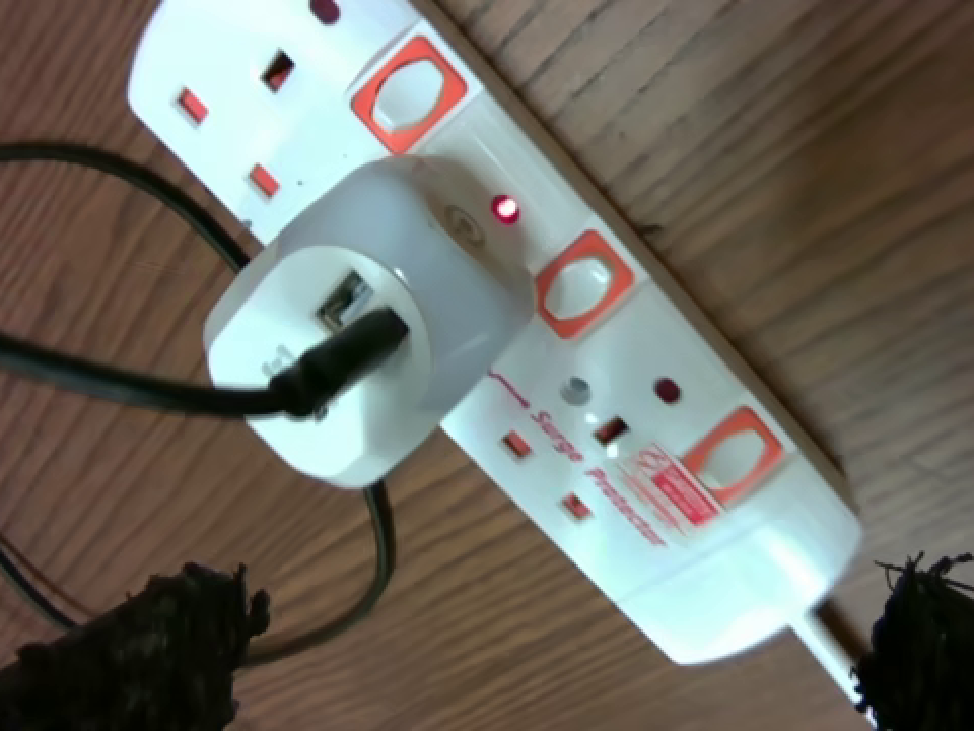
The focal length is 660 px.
Operator: How far off is the white adapter at pixel 396,242 from whoever took this picture?
Robot: Roughly 0.115 m.
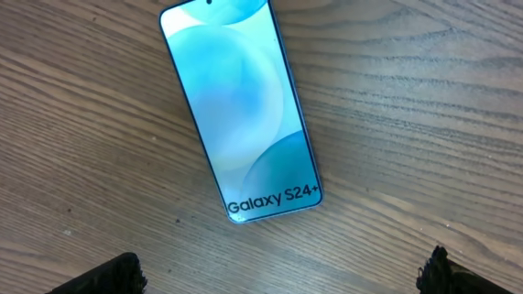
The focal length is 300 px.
Operator: How far off is the phone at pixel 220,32 from whoever took this picture?
Robot: Roughly 0.192 m.
